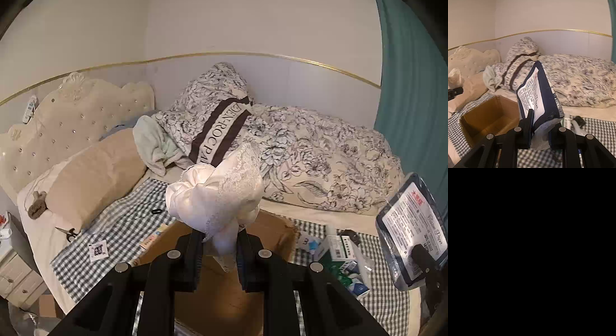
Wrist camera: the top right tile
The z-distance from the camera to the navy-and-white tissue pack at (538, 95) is 104 mm.
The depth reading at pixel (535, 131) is 78 mm.
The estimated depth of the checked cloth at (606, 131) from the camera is 305 mm.
